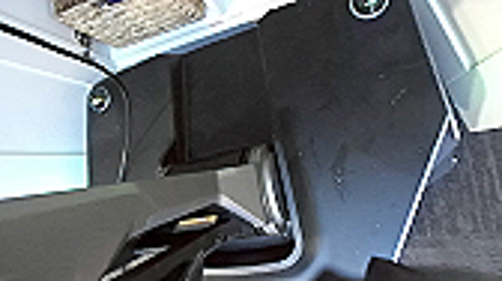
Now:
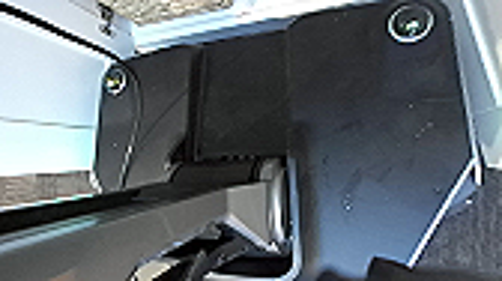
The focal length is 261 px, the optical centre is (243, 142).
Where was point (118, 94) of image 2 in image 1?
[103, 112]
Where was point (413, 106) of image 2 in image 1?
[384, 76]
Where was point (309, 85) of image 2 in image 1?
[285, 73]
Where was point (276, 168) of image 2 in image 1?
[264, 153]
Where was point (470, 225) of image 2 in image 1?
[465, 191]
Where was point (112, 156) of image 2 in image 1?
[105, 173]
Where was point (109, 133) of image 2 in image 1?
[99, 150]
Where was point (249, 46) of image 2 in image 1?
[224, 48]
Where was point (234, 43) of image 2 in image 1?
[210, 48]
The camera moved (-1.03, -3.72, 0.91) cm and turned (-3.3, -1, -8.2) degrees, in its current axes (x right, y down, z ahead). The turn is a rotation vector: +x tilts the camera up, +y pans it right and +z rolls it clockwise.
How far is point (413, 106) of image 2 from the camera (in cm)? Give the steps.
Same point in image 1: (384, 76)
Lens distortion: small
Corrected for the turn = (384, 76) rotated by (3.3, 1, 8.2) degrees = (401, 81)
Disparity in y = 81 − 106 = -25 px
Pixels from centre = 81 − 142 = -61 px
Depth = (focal length × move down − pixels from centre × move ahead) / disparity = (261 × (-3.72) − (-61) × 0.91) / (-25) = (-970.92 − (-55.51)) / (-25) = -915.41 / (-25) = 36.6 cm
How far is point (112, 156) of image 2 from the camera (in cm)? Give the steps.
Same point in image 1: (105, 173)
Lens distortion: small
Corrected for the turn = (105, 173) rotated by (3.3, 1, 8.2) degrees = (109, 138)
Disparity in y = 138 − 156 = -18 px
Pixels from centre = 138 − 142 = -4 px
Depth = (focal length × move down − pixels from centre × move ahead) / disparity = (261 × (-3.72) − (-4) × 0.91) / (-18) = (-970.92 − (-3.64)) / (-18) = -967.28 / (-18) = 53.7 cm
